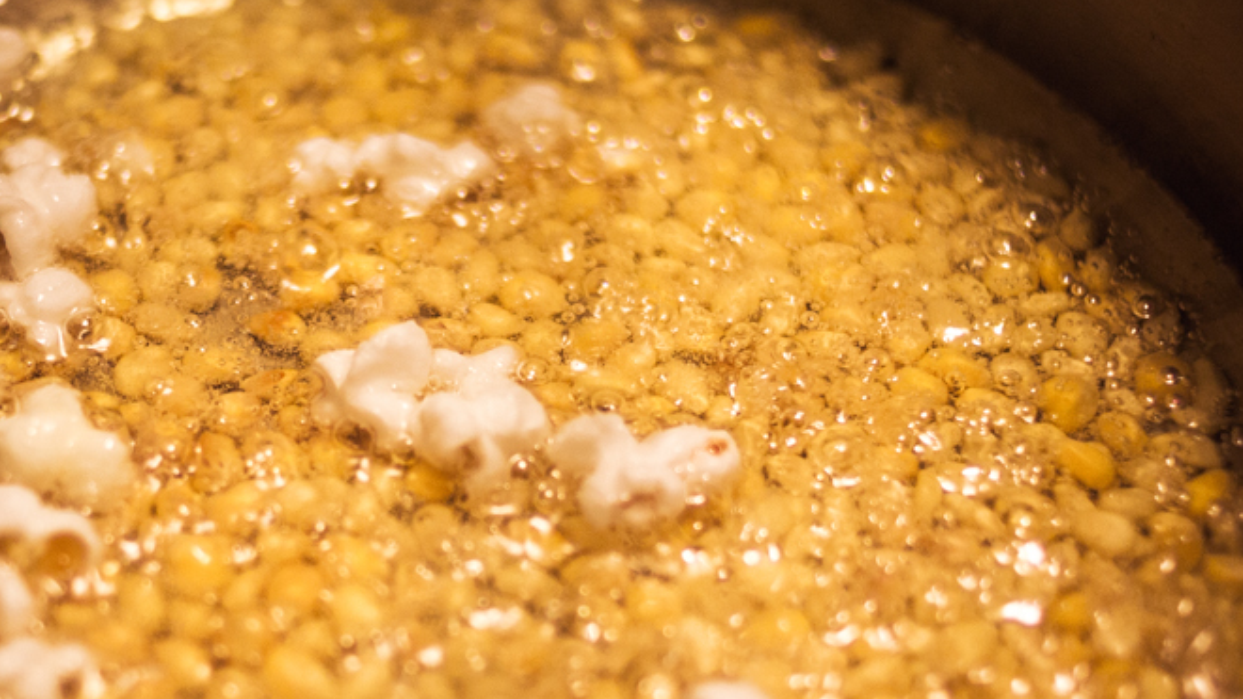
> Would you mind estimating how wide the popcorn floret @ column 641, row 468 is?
About 1.2 cm
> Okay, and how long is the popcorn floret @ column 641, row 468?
About 2.1 cm
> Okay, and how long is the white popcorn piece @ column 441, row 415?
About 2.8 cm
